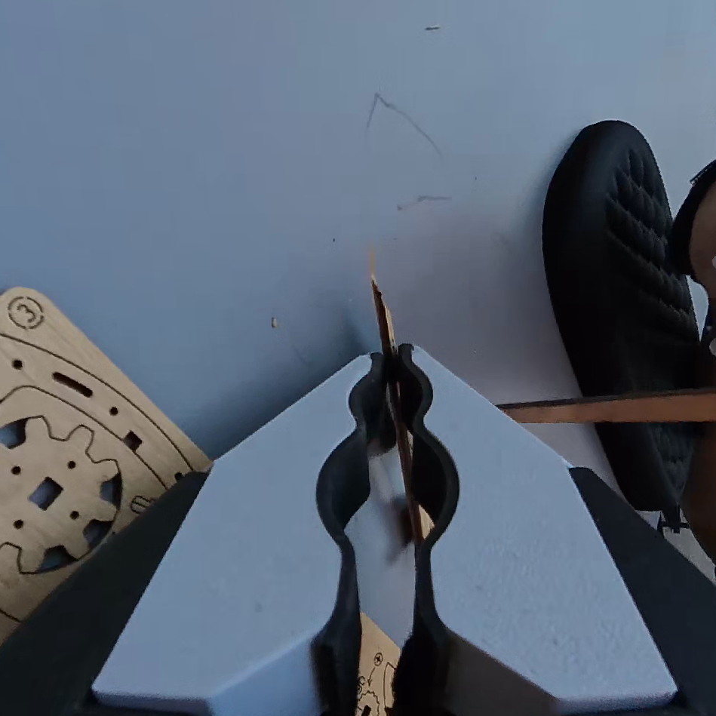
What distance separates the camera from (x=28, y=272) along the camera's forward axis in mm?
99

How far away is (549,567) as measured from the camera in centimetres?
7.5

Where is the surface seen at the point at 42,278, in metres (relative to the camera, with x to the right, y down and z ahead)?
(-0.049, -0.012, 0.100)

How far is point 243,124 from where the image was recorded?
0.437 ft

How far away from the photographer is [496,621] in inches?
2.69

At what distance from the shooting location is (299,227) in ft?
0.47

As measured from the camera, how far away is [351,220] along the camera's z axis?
0.16 meters

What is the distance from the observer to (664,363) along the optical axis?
28.3cm

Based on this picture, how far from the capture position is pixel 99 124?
110 mm

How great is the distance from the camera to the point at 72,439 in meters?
0.10

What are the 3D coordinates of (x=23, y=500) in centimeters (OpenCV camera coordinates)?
(-4.9, 2.2, 9.2)
